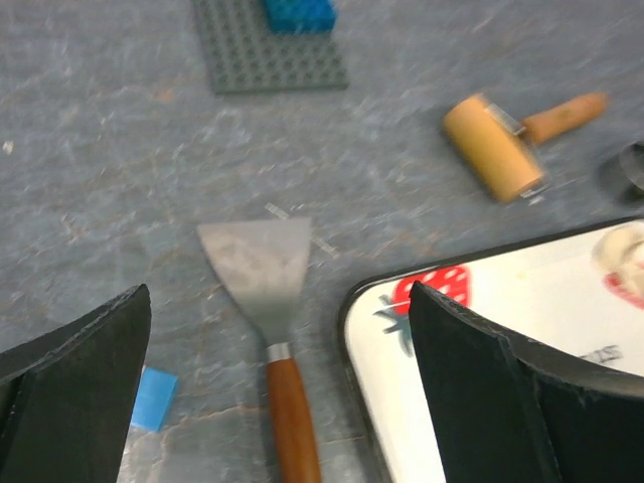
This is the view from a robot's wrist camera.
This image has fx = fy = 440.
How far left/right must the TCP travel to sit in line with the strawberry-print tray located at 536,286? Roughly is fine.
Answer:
21 centimeters right
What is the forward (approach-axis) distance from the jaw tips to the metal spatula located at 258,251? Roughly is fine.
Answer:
~13 centimeters
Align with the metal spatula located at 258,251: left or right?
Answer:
left
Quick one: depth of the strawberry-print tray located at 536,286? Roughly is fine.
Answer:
~36 centimeters
